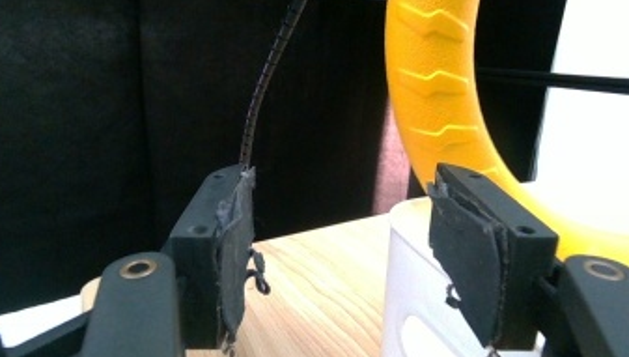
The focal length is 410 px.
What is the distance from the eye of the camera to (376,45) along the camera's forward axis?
1.34 m

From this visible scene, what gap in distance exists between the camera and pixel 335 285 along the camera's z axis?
16.53 inches

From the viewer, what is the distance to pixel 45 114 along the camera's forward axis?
93.5 centimetres

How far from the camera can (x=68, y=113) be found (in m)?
0.96

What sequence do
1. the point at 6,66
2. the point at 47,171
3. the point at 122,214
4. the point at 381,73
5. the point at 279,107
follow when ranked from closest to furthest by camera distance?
the point at 6,66 → the point at 47,171 → the point at 122,214 → the point at 279,107 → the point at 381,73

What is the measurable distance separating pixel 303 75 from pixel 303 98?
6.9 cm

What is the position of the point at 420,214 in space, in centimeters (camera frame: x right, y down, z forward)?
(6.0, 2.0, 23.1)

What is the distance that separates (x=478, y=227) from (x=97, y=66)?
1.09 metres

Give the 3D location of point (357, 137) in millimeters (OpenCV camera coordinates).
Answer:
(150, -145, 1429)

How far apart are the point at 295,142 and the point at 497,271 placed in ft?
4.07

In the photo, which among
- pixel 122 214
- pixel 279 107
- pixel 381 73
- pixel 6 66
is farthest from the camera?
pixel 381 73

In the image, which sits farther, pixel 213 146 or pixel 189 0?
pixel 213 146

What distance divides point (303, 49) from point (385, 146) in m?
0.50

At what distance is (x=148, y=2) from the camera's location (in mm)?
991

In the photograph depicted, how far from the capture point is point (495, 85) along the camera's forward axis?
1439 millimetres

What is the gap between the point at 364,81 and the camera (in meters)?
1.37

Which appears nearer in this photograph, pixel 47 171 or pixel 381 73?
pixel 47 171

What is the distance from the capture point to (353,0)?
1.21 meters

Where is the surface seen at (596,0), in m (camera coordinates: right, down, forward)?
(0.892, -0.562, 1.281)

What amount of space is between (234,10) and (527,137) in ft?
3.59

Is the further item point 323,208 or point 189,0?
point 323,208

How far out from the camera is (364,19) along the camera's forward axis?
4.205ft

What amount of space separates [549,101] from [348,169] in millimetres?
733
